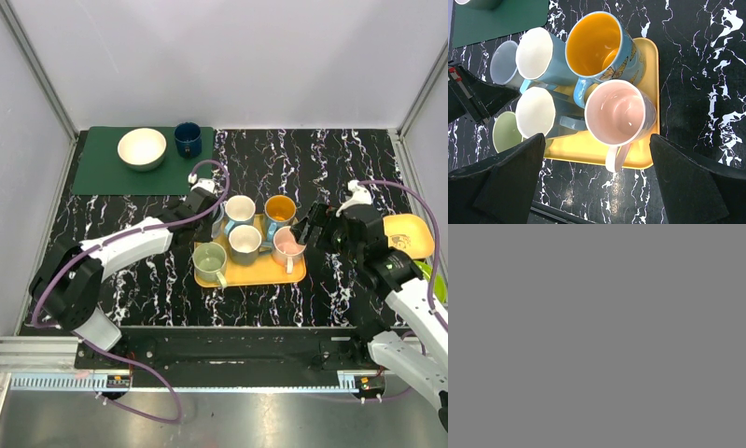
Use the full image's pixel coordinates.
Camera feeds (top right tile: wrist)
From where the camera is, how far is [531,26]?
1.491 feet

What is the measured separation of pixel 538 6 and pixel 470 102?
1.006 ft

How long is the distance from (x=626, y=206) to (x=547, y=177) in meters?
0.182

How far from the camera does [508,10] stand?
50.1 centimetres

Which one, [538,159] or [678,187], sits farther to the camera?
[538,159]

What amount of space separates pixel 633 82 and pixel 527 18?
351mm

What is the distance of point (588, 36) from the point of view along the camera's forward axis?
0.265 metres

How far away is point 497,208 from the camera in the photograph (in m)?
0.078

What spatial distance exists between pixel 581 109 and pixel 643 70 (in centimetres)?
13.0

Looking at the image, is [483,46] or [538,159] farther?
[483,46]

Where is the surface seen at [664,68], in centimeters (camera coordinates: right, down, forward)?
(10.9, -7.4, 30.0)

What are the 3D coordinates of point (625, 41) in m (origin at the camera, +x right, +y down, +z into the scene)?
(0.031, -0.086, 0.217)

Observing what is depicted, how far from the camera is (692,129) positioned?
0.274 m

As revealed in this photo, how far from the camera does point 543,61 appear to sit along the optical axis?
0.900 feet

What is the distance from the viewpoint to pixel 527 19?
461 mm

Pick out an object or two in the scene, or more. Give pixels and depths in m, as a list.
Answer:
- pink mug (618, 114): 0.323 m
- orange-lined mug (597, 46): 0.297 m
- yellow tray (574, 154): 0.367 m

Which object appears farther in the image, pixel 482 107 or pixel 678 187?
pixel 482 107

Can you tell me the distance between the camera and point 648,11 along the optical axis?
319 mm
